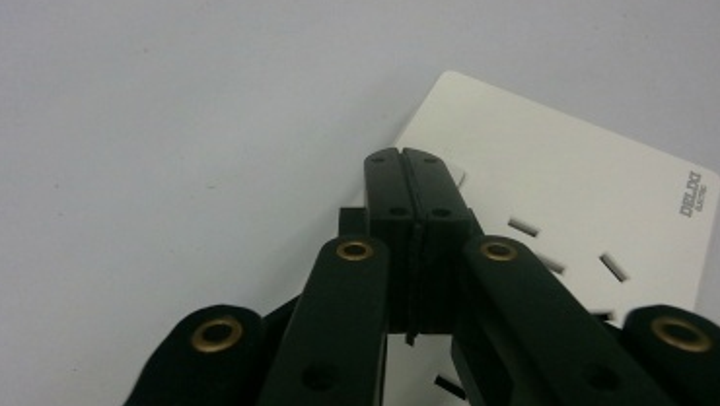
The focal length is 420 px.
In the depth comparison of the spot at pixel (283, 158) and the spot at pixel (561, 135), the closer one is the spot at pixel (561, 135).
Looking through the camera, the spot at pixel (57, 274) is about 13.8 centimetres away.
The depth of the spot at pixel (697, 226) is 10.8 centimetres.
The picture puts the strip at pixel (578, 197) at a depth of 11.4 centimetres.
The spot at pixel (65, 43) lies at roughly 19.0 centimetres from the camera.
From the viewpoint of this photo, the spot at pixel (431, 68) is 17.1 centimetres away.
